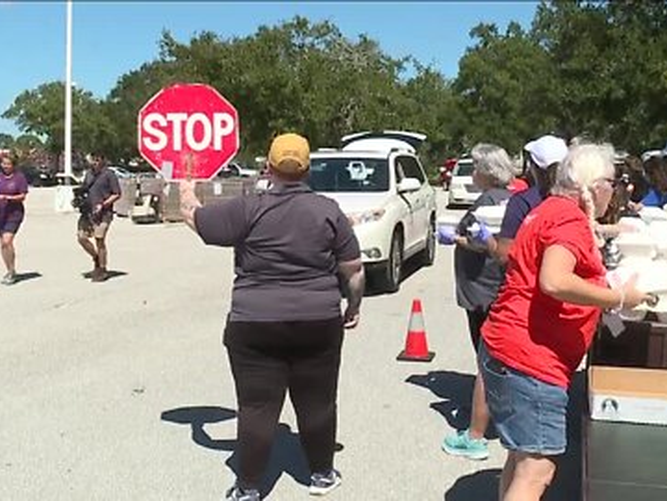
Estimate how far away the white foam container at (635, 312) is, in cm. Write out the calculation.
Edges: (619, 315), (648, 308)
Real size: about 14.0 cm
Apparent size = sqrt((648 - 619)^2 + (315 - 308)^2) = 30 px
Focal length: about 970 px
Depth = focal length * real size / apparent size = 970 * 14.0 / 30 = 452.7 cm
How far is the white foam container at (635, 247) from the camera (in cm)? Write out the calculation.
Edges: (614, 244), (656, 246)
Real size: about 21.0 cm
Apparent size = sqrt((656 - 614)^2 + (246 - 244)^2) = 42 px
Depth = focal length * real size / apparent size = 970 * 21.0 / 42 = 485.0 cm
